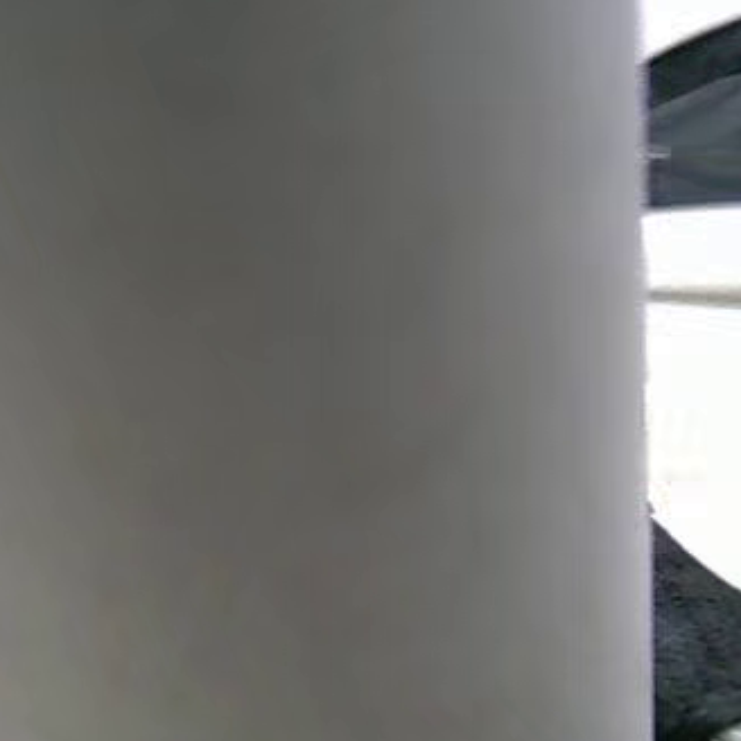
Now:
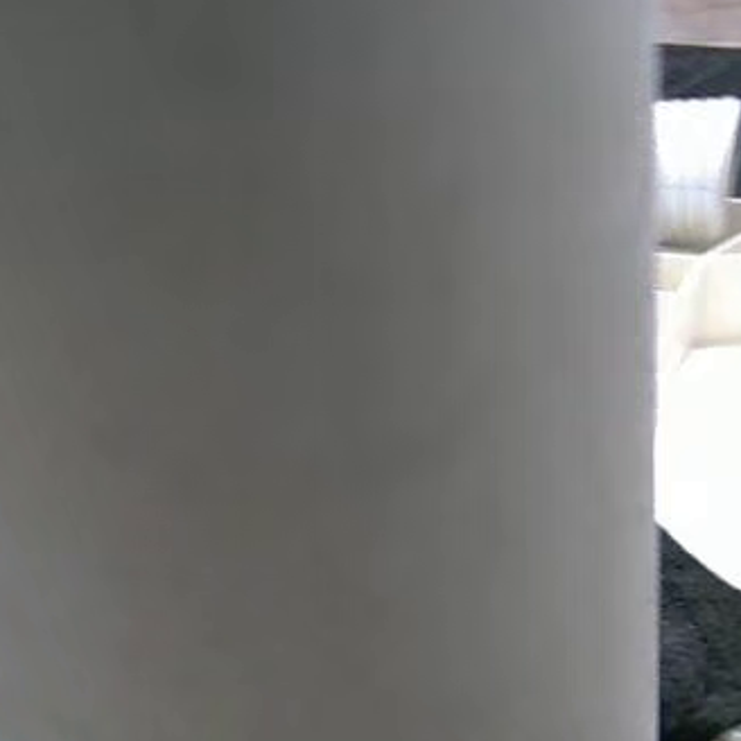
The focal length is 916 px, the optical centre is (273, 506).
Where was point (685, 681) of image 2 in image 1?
on the gripper
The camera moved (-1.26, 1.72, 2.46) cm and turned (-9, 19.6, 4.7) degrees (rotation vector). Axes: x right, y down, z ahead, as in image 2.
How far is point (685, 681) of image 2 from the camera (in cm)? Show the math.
In image 1: it moves with the camera, so can't triangulate
Estimated depth ≈ 6.5 cm
